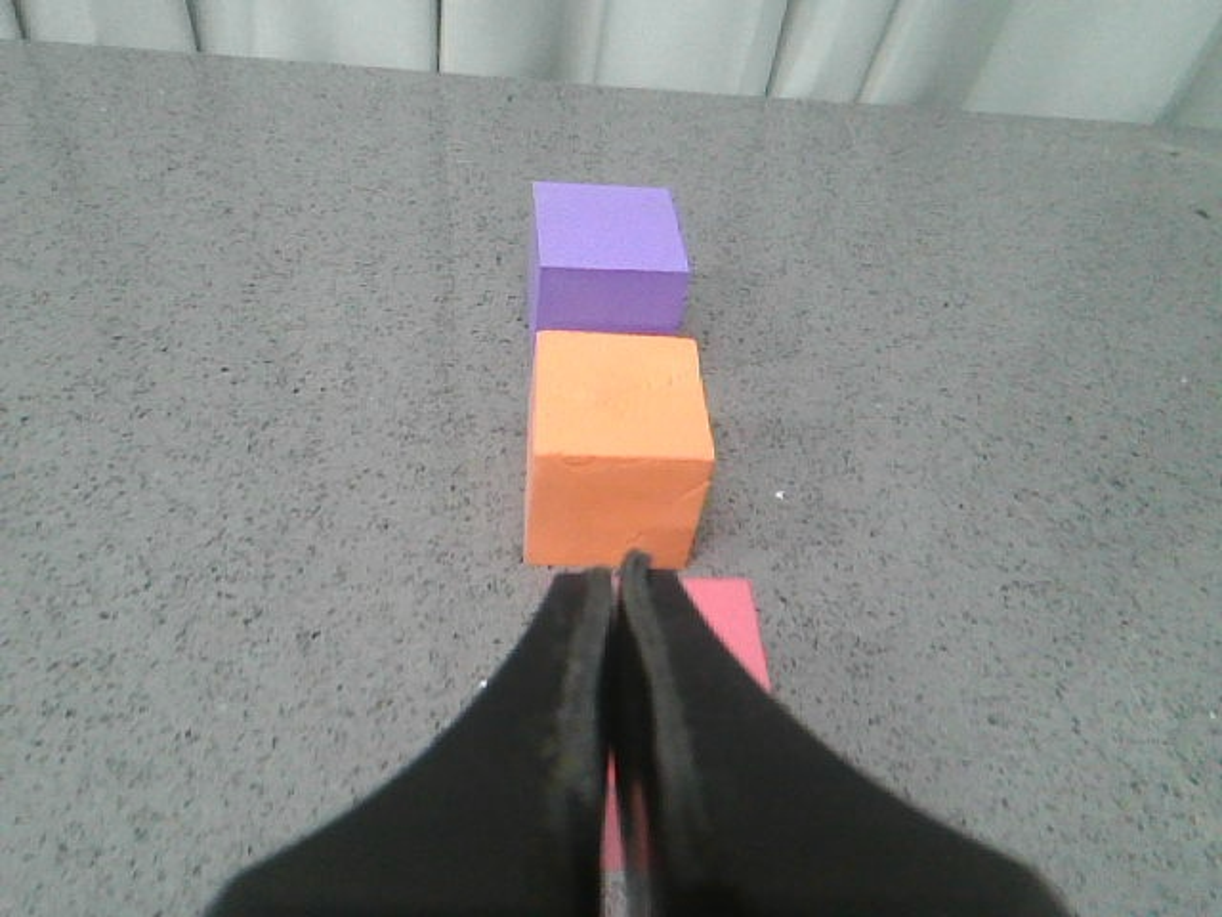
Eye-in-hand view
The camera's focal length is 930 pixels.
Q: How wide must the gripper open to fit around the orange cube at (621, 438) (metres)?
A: 0.060 metres
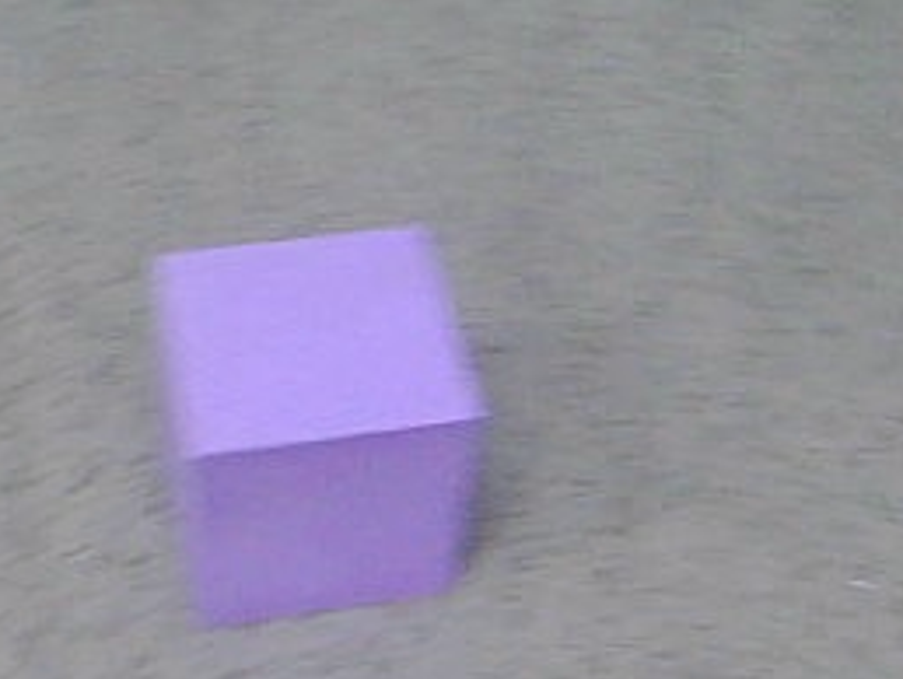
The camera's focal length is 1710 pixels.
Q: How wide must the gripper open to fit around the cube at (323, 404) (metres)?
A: 0.064 metres
